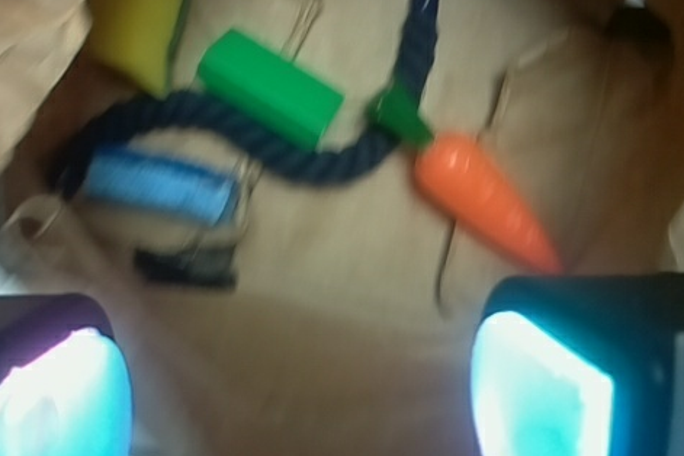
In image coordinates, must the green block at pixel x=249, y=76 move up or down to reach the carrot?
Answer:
down
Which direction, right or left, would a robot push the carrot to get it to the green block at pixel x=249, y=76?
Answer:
left
